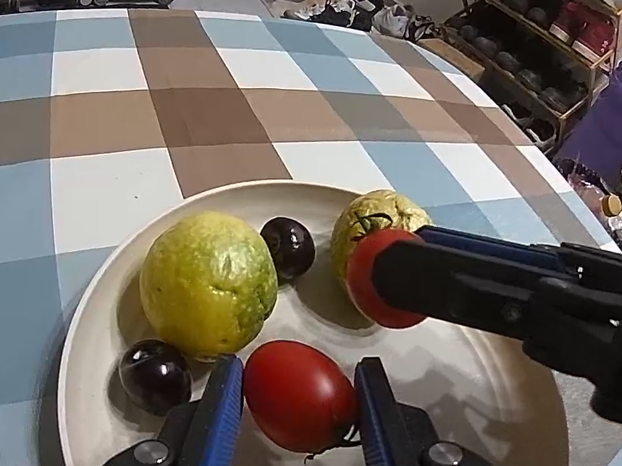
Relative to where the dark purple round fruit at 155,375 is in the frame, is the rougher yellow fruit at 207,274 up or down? up
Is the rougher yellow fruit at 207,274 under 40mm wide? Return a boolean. False
